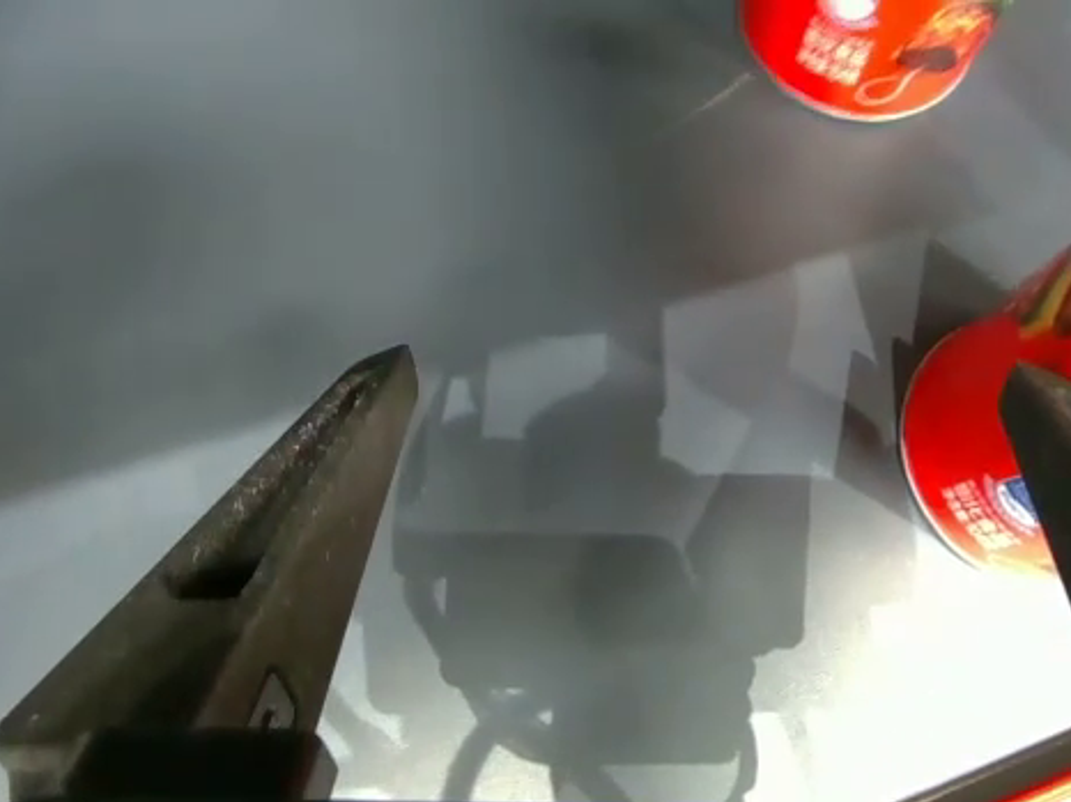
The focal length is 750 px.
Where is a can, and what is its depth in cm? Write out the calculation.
Location: (869, 58)
Opposite edges: (759, 60), (971, 60)
Apparent size = 971 - 759 = 212 px
Actual size ≈ 5.4 cm
Distance from the camera = focal length × actual size / apparent size = 750 × 5.4 / 212 = 19.1 cm
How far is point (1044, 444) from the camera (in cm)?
10.9
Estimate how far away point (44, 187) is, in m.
0.184
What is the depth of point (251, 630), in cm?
7.7
